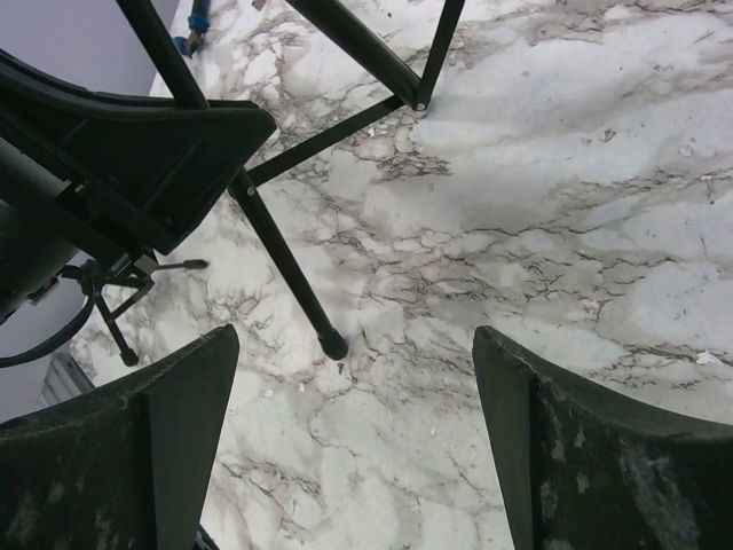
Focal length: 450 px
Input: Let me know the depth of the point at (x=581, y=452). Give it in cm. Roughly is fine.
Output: 7
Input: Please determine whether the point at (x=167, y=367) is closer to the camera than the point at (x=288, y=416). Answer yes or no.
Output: Yes.
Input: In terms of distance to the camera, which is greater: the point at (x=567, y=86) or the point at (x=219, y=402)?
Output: point at (x=567, y=86)
